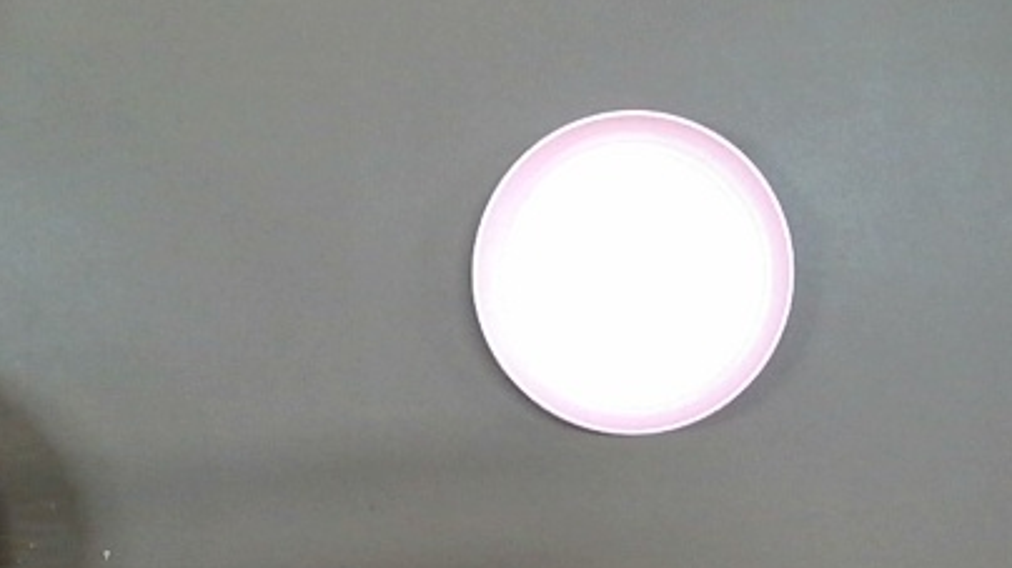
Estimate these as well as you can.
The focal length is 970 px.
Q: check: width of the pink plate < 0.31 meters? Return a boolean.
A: True
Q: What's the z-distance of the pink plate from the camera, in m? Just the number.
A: 0.600
